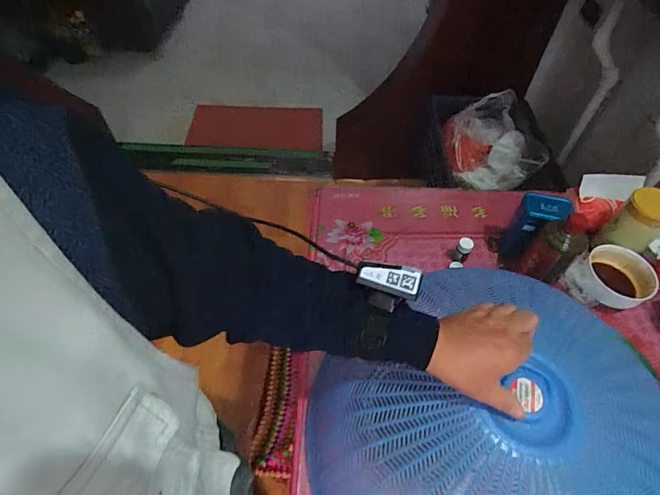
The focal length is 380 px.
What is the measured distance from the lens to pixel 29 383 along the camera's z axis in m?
0.179

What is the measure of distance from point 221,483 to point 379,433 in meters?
0.179

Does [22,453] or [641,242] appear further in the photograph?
[641,242]

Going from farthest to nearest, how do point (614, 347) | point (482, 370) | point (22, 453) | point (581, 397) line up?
1. point (614, 347)
2. point (581, 397)
3. point (482, 370)
4. point (22, 453)

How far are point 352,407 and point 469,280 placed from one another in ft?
0.882

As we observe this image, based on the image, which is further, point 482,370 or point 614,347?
point 614,347

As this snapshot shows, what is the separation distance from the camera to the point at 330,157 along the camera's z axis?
7.272 ft

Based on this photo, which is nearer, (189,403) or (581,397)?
(189,403)

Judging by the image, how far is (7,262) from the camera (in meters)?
0.174

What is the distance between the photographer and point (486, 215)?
0.863m

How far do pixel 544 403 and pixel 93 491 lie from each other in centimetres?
45.2

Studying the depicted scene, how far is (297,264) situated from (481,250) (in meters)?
0.499

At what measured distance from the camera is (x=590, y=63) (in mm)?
1099

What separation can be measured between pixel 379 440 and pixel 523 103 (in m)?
1.265

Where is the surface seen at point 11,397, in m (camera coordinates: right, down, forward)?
(-0.134, 0.064, 0.174)

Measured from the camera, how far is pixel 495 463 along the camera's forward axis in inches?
16.22

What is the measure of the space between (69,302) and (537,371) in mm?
494

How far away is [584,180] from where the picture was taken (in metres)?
0.787

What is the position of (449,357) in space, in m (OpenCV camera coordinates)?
(0.127, 0.115, 0.396)

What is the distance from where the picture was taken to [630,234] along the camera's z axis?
694 millimetres

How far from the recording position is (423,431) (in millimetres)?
441

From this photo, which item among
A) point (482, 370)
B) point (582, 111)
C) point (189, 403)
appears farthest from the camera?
point (582, 111)

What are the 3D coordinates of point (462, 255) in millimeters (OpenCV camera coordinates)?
(271, 15, 753)
